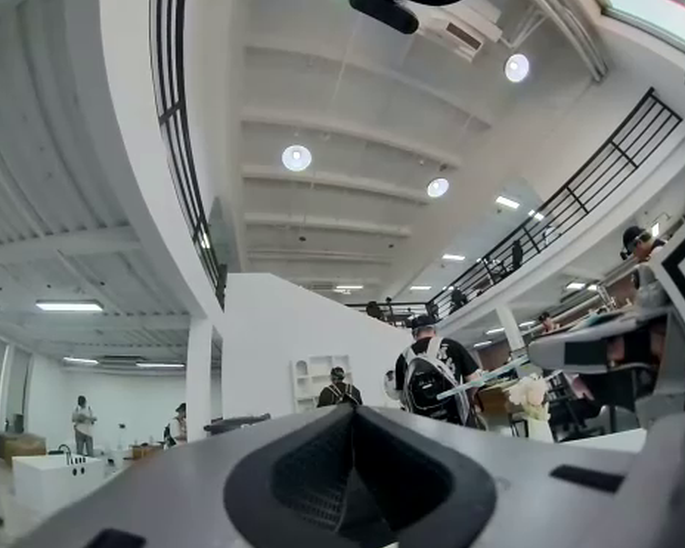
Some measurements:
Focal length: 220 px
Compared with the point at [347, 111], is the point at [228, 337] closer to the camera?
yes
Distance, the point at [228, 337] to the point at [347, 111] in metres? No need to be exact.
5.3 metres
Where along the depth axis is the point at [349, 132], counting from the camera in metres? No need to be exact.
4.7 metres
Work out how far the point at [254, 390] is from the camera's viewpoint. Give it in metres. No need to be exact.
3.2 metres
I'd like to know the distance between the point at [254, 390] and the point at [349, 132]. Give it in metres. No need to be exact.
5.6 metres
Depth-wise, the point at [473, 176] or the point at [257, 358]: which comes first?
the point at [257, 358]
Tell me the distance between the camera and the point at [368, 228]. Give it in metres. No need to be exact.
7.6 metres
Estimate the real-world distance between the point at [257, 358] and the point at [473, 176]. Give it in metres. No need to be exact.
7.2 metres
